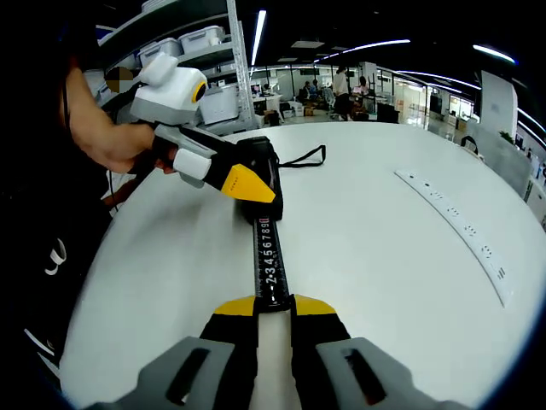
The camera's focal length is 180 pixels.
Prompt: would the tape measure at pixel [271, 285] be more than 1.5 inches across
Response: no

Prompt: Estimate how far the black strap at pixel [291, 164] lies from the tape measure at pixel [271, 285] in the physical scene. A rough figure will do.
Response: approximately 9 inches

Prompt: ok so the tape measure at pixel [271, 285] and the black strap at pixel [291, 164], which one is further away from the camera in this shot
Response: the black strap

